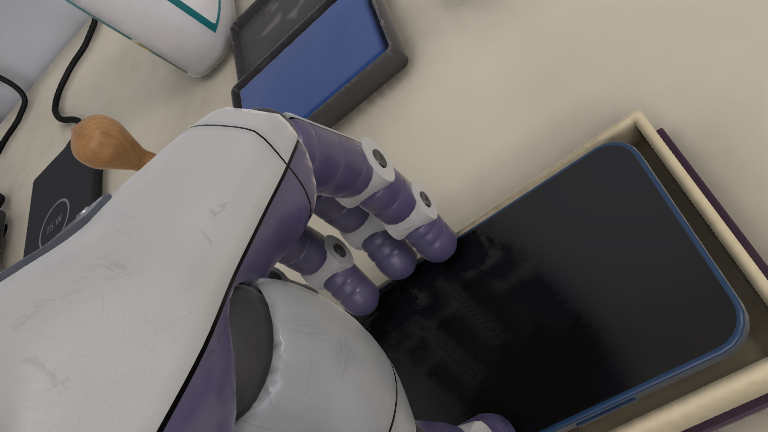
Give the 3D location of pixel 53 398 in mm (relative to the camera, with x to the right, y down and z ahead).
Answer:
(-37, 20, 70)

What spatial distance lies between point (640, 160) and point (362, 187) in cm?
8.3

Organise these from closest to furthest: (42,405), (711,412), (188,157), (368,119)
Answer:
(42,405)
(188,157)
(711,412)
(368,119)

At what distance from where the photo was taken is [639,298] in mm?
170

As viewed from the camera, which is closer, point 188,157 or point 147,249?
point 147,249

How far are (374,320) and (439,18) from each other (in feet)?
0.53

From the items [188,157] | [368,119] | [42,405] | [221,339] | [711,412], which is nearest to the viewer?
[42,405]

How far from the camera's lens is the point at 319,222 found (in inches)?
12.20

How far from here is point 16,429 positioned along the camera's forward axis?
0.219ft

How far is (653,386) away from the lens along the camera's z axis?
161 mm

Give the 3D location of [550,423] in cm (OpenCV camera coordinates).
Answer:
(4.6, 5.8, 17.3)

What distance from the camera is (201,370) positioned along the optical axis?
0.08 m

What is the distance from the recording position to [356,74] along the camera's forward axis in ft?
1.02

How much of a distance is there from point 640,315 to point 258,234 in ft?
0.36

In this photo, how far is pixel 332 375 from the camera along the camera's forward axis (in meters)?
0.10

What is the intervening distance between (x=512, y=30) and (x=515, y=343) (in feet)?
0.48

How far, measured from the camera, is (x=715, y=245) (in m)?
0.17

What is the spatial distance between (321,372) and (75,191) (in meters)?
0.46

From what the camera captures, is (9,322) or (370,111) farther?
(370,111)

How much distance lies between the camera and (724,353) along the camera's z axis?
154mm

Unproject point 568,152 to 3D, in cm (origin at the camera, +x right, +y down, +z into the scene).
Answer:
(6.9, -2.4, 23.3)

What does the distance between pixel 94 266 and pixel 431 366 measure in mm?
137

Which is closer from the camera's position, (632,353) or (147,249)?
(147,249)
